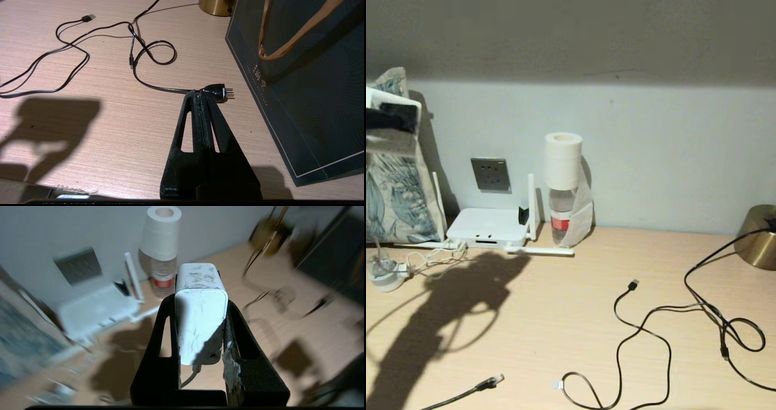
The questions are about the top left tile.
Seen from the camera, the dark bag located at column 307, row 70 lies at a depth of 0.215 meters.
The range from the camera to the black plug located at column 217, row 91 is 0.328 meters.
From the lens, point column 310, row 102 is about 0.218 meters away.
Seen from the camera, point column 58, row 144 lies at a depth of 0.283 meters.
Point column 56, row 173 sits 0.260 meters from the camera.
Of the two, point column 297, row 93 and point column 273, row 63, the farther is point column 273, row 63.
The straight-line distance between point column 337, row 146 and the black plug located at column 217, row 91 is 0.182 meters.
